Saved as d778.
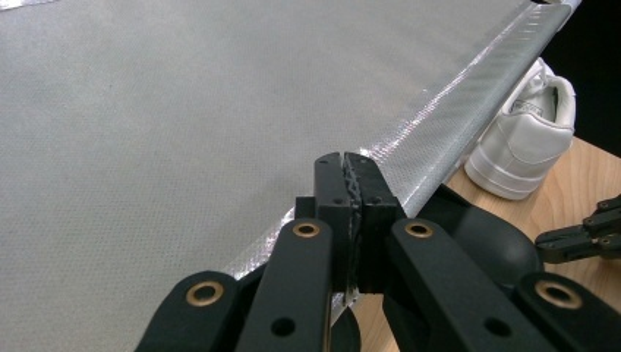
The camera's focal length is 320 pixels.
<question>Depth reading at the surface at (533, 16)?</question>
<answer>9.1 in</answer>
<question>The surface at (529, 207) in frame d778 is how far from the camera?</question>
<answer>14.6 in</answer>
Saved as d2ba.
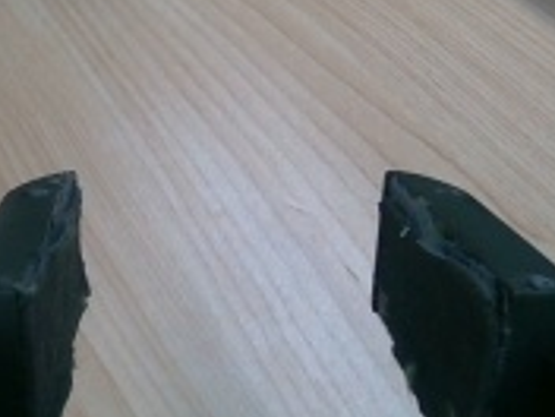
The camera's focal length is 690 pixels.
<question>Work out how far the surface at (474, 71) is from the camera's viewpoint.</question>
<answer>9.0 in</answer>
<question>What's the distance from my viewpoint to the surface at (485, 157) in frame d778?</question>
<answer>14.1 in</answer>
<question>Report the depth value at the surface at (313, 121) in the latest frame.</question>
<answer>8.6 in</answer>
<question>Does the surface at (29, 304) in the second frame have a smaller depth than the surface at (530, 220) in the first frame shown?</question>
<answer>Yes</answer>
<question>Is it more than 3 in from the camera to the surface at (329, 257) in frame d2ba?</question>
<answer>Yes</answer>
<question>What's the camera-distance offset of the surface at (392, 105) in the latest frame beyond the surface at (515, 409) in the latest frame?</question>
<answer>5.6 in</answer>
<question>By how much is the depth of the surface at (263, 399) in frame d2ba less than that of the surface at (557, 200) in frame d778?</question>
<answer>8.3 in</answer>
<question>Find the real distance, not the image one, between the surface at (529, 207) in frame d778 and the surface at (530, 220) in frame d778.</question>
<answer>0.8 in</answer>
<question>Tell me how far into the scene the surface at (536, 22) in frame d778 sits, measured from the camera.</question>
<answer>8.7 in</answer>
